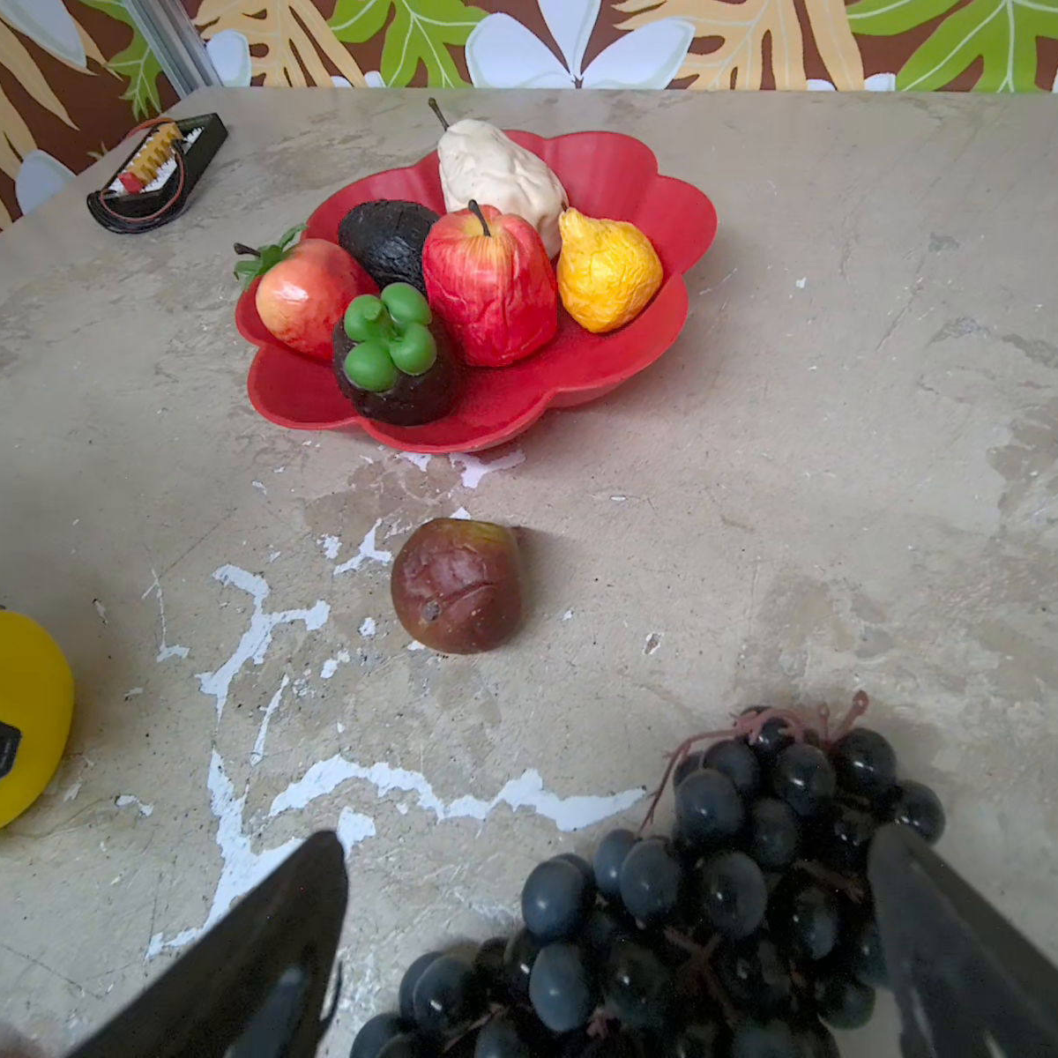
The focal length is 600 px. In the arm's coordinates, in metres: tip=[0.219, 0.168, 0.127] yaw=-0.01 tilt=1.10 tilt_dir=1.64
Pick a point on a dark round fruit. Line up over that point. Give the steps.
Dark round fruit: at (801, 765)
Where the gripper would land: (639, 911)
Offset right in the image ≈ 0.047 m
Offset up in the image ≈ 0.033 m
Image right, in the arm's axes = (cos(yaw), sin(yaw)) = (cos(-0.01), sin(-0.01)) = (1.000, -0.010)
Image up, in the arm's axes = (-sin(yaw), cos(yaw)) = (0.010, 1.000)
Move = offset right * image right + offset up * image up = 0.047 * (1.000, -0.010) + 0.033 * (0.010, 1.000) = (0.047, 0.033) m
Target = tip + move = (0.219, 0.168) + (0.047, 0.033) = (0.266, 0.201) m
Length of the move = sqrt(0.047^2 + 0.033^2) = 0.057 m
Lined up before moving (within 0.02 m)? 0.057 >= 0.02, so no
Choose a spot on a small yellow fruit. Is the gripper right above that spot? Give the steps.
Small yellow fruit: at (607, 262)
Where the gripper would land: (639, 911)
Offset right in the image ≈ -0.005 m
Offset up in the image ≈ 0.263 m
Image right, in the arm's axes = (cos(yaw), sin(yaw)) = (cos(-0.01), sin(-0.01)) = (1.000, -0.010)
Image up, in the arm's axes = (-sin(yaw), cos(yaw)) = (0.010, 1.000)
Move = offset right * image right + offset up * image up = -0.005 * (1.000, -0.010) + 0.263 * (0.010, 1.000) = (-0.002, 0.263) m
Target = tip + move = (0.219, 0.168) + (-0.002, 0.263) = (0.217, 0.431) m
Length of the move = sqrt((-0.002)^2 + 0.263^2) = 0.263 m
Lined up (within 0.02 m)? 0.263 >= 0.02, so no
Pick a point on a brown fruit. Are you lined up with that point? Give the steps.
Brown fruit: at (460, 563)
Where the gripper would land: (639, 911)
Offset right in the image ≈ -0.061 m
Offset up in the image ≈ 0.103 m
Image right, in the arm's axes = (cos(yaw), sin(yaw)) = (cos(-0.01), sin(-0.01)) = (1.000, -0.010)
Image up, in the arm's axes = (-sin(yaw), cos(yaw)) = (0.010, 1.000)
Move = offset right * image right + offset up * image up = -0.061 * (1.000, -0.010) + 0.103 * (0.010, 1.000) = (-0.060, 0.104) m
Target = tip + move = (0.219, 0.168) + (-0.060, 0.104) = (0.159, 0.272) m
Length of the move = sqrt((-0.060)^2 + 0.104^2) = 0.120 m
Lined up (within 0.02 m)? 0.120 >= 0.02, so no
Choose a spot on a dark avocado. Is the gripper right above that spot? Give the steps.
Dark avocado: at (384, 229)
Where the gripper would land: (639, 911)
Offset right in the image ≈ -0.127 m
Offset up in the image ≈ 0.305 m
Image right, in the arm's axes = (cos(yaw), sin(yaw)) = (cos(-0.01), sin(-0.01)) = (1.000, -0.010)
Image up, in the arm's axes = (-sin(yaw), cos(yaw)) = (0.010, 1.000)
Move = offset right * image right + offset up * image up = -0.127 * (1.000, -0.010) + 0.305 * (0.010, 1.000) = (-0.124, 0.306) m
Target = tip + move = (0.219, 0.168) + (-0.124, 0.306) = (0.095, 0.474) m
Length of the move = sqrt((-0.124)^2 + 0.306^2) = 0.330 m
Lined up (within 0.02 m)? 0.330 >= 0.02, so no
